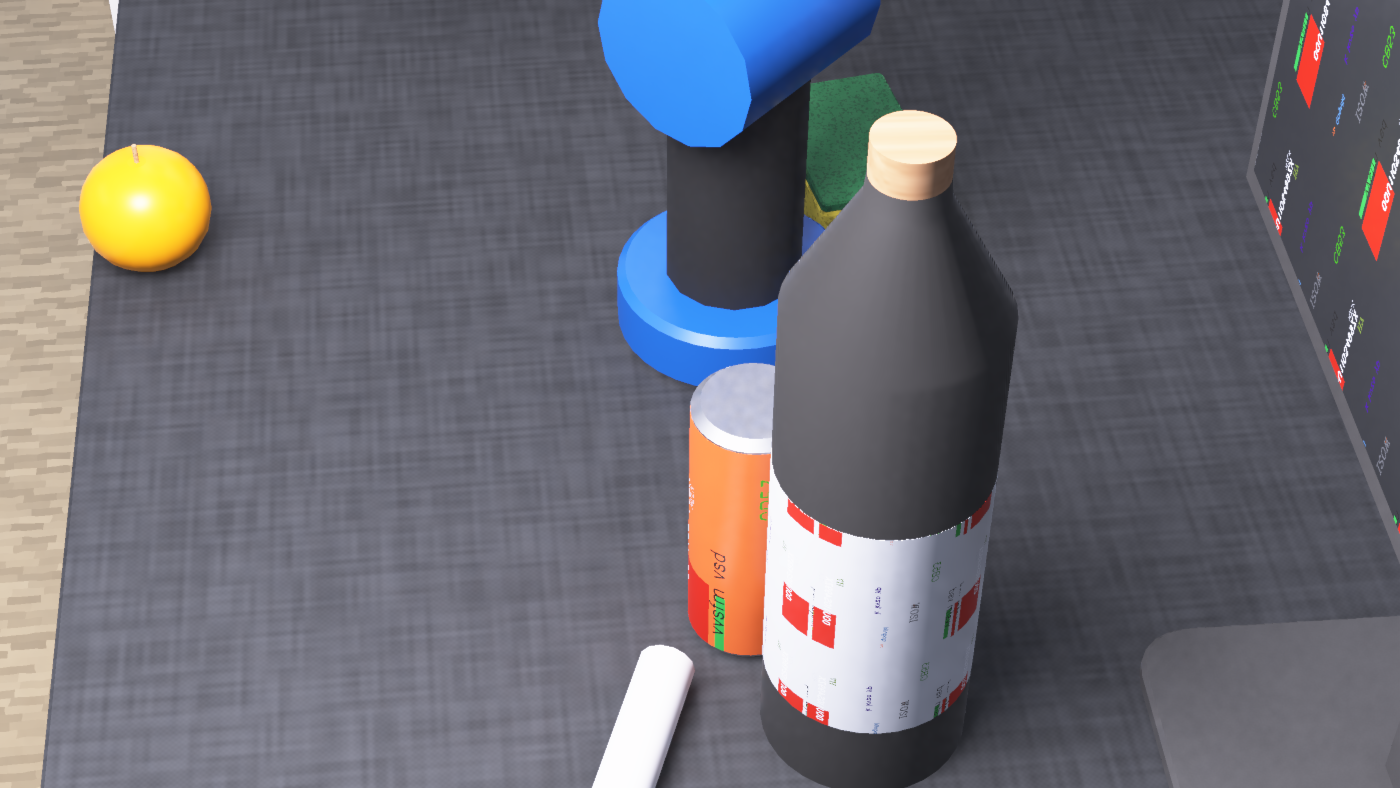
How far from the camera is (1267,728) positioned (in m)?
1.037

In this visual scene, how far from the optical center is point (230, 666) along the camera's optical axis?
1.069 metres

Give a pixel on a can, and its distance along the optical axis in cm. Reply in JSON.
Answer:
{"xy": [730, 506], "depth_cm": 100.7}

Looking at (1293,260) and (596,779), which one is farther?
(1293,260)

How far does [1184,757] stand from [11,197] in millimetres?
1759

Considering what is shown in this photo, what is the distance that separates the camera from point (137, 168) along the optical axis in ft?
4.012

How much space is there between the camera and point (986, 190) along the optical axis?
4.309 feet

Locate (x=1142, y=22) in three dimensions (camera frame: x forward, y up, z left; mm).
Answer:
(1428, 217, -258)

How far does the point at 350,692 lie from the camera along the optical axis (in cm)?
105.9

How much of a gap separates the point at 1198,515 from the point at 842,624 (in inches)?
10.25

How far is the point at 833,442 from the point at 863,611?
0.286 ft

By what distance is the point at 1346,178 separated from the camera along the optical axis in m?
1.004

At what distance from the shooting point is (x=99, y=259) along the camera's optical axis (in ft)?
4.149

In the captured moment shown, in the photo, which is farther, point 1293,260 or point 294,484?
point 294,484

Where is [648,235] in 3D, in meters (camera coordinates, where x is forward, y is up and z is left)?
(1.229, 0.080, 0.026)

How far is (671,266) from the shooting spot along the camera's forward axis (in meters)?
1.197

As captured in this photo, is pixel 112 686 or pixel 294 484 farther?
pixel 294 484

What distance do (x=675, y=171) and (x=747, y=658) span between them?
0.775 feet
